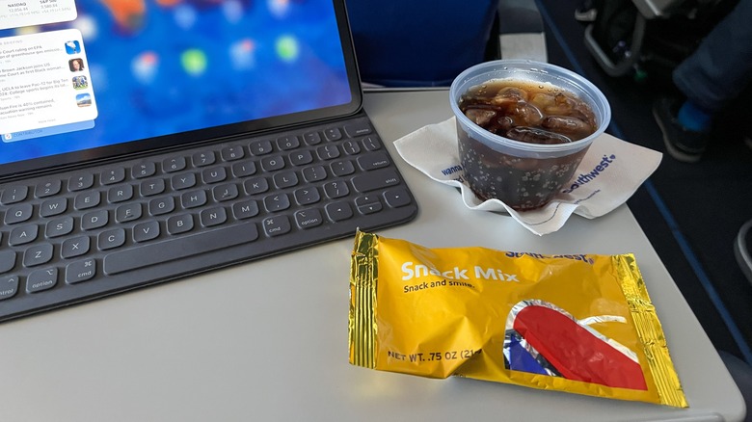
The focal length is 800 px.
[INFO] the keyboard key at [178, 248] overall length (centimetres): 8.2
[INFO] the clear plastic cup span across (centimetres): 8.1
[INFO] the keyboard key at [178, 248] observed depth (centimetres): 42.0
